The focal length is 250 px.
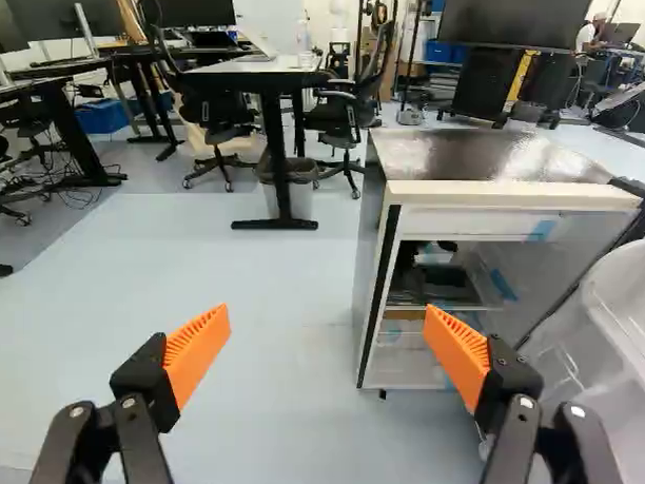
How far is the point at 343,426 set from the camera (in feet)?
2.633

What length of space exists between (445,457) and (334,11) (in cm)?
358.6

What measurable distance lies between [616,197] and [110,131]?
16.543 ft

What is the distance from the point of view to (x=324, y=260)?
143.5 centimetres

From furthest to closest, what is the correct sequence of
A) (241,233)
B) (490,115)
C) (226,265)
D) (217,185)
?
(490,115) → (217,185) → (241,233) → (226,265)

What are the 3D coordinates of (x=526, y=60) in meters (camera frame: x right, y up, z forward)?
(2.870, 2.551, 3.494)

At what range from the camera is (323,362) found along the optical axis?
973mm

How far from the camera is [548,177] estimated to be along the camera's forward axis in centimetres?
45.2

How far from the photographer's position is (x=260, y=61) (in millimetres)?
1227

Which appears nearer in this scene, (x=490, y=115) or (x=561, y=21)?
(x=561, y=21)

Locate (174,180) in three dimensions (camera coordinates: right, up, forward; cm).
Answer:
(-132.0, 54.1, 230.1)

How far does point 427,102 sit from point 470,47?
97.6 cm

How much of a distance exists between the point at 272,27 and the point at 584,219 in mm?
4588

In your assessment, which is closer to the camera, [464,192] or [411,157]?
[464,192]

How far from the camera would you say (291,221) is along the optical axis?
162.0 cm

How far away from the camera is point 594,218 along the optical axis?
1.525 feet

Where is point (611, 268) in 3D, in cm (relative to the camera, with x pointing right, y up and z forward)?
(48.9, -4.4, 39.7)

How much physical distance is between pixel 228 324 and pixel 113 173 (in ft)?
9.453

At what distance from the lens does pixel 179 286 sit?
51.29 inches

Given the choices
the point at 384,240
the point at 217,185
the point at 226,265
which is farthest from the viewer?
the point at 217,185

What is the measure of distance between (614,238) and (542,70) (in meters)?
4.510

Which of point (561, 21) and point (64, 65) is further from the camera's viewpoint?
point (561, 21)

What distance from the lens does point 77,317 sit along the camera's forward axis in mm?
1162
